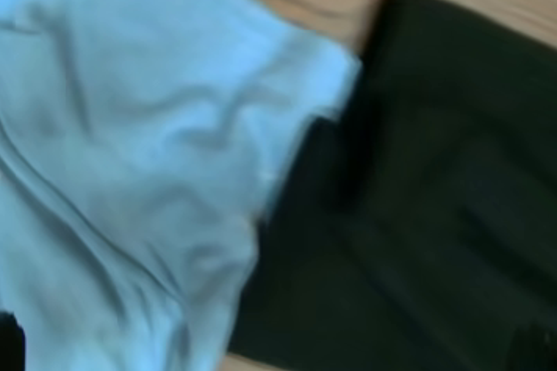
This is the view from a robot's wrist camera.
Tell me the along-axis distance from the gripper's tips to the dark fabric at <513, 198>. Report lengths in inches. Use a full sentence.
Ignoring sideways offset, the dark fabric at <513, 198> is ahead of the fingertips along the gripper's pointing direction by 5.5 inches.
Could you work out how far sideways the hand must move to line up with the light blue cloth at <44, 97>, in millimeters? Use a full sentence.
Laterally, the light blue cloth at <44, 97> lies away from the gripper tips by 91 millimeters left.
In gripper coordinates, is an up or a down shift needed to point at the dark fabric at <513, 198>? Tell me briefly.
Go down.
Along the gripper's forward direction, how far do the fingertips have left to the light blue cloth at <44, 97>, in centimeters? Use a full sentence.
Counting only the direction the gripper points, the light blue cloth at <44, 97> is ahead of the jaw tips by 12.7 centimeters.
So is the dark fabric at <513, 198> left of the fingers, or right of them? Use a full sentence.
In this image, the dark fabric at <513, 198> sits on the gripper's right.
